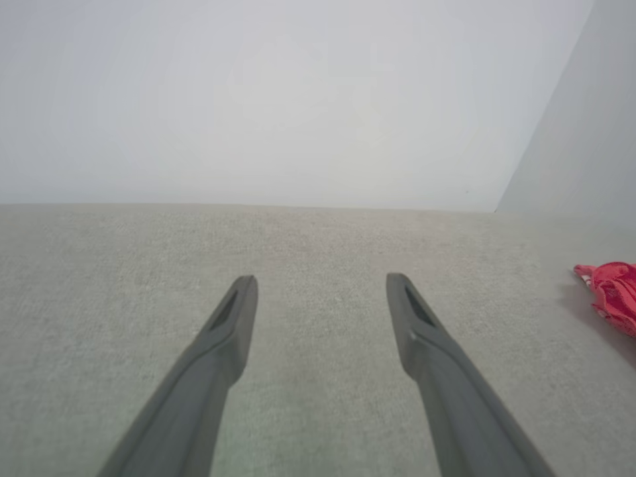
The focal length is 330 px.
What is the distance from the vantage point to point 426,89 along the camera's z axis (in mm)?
534

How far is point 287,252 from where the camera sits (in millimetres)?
281

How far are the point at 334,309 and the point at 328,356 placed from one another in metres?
0.039

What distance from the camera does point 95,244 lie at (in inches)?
10.47

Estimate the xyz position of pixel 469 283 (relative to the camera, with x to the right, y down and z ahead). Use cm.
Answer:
(12.9, 3.8, 27.5)

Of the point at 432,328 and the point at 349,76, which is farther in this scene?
the point at 349,76

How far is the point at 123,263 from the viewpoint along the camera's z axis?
9.78 inches

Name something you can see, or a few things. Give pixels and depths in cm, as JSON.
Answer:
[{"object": "plain pale wall", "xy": [235, 99], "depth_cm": 47.7}]

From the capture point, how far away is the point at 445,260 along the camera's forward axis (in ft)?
0.985

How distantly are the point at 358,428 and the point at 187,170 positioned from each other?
470 millimetres

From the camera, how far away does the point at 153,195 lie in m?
0.528

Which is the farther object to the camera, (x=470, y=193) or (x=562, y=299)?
(x=470, y=193)

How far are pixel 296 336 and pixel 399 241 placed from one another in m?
0.158

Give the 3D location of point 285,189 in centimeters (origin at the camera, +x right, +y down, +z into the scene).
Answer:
(-5.9, -8.9, 57.9)

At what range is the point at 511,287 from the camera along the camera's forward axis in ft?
0.910

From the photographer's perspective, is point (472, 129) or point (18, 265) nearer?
point (18, 265)

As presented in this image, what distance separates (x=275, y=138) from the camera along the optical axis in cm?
52.4

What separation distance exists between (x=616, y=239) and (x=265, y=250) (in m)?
0.465
